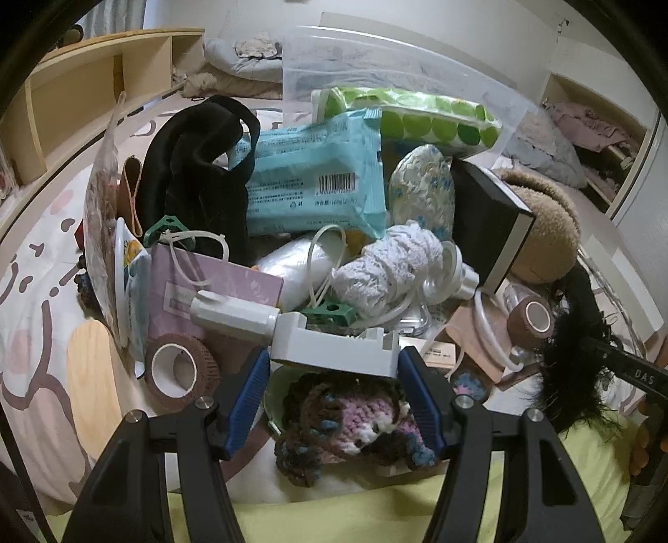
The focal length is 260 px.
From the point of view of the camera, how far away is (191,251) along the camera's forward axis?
134mm

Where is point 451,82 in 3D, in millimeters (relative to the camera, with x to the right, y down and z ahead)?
(141, -238, 204)

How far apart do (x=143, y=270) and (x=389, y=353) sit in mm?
119

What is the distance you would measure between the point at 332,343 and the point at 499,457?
6.39 inches

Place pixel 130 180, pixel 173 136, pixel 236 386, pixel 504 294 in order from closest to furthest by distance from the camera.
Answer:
pixel 236 386 → pixel 130 180 → pixel 173 136 → pixel 504 294

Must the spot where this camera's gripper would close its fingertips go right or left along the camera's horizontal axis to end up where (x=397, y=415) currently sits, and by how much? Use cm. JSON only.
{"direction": "right", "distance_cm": 3.1}

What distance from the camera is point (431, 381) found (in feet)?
0.28

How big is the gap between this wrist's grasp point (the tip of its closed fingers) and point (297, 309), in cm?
4.7

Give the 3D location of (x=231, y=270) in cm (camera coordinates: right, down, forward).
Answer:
(-5.5, -0.9, 13.3)

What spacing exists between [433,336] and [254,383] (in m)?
0.12

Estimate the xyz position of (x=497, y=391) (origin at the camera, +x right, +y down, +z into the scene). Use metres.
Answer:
(0.129, 0.082, 0.157)

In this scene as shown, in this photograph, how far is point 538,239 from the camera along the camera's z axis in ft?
0.67

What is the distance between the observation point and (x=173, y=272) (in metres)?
0.13

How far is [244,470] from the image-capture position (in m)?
0.11

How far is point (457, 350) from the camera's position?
0.16 meters

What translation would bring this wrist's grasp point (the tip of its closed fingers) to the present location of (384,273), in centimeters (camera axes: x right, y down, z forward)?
(3.2, -4.2, 2.0)

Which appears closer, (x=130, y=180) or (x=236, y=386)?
(x=236, y=386)

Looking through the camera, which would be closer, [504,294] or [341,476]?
[341,476]

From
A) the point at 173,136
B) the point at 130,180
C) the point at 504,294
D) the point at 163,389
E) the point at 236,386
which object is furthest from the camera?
the point at 504,294

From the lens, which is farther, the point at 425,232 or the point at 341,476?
the point at 425,232

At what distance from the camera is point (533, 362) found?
175mm

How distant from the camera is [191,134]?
0.18m

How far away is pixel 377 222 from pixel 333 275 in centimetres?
4.6

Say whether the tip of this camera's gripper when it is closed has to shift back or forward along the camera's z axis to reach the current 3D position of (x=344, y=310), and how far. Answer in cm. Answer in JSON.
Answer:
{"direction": "forward", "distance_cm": 2.3}

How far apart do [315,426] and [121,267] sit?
12.1 centimetres

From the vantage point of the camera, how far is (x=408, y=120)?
0.17 meters

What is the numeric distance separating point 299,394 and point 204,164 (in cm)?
16.5
